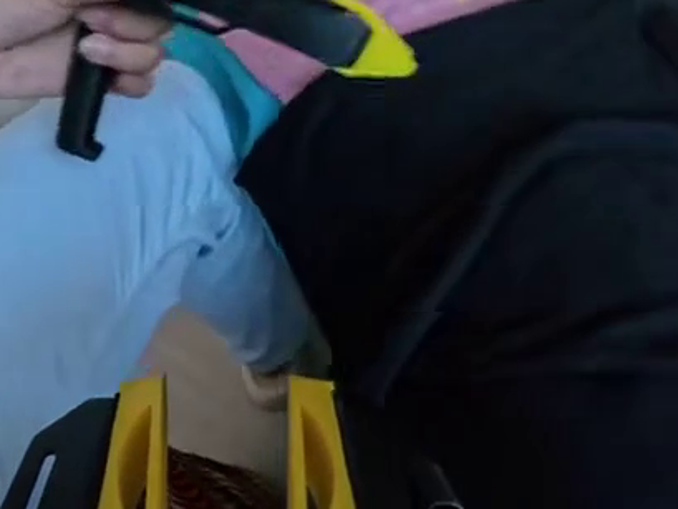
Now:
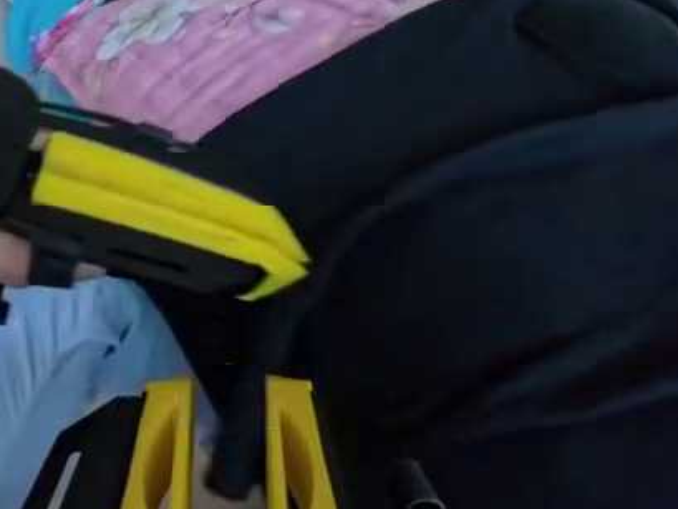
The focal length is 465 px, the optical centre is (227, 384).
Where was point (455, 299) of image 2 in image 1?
[589, 229]
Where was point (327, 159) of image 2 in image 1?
[480, 93]
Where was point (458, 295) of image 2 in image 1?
[592, 227]
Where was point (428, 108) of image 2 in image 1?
[568, 71]
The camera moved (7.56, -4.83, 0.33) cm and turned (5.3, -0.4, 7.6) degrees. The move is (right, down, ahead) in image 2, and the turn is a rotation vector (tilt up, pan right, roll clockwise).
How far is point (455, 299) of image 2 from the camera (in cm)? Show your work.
Match in image 1: (589, 229)
Lens distortion: too large to triangulate
Estimated depth ≈ 19.4 cm
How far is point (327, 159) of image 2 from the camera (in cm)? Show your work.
Match in image 1: (480, 93)
Lens distortion: too large to triangulate
Estimated depth ≈ 23.6 cm
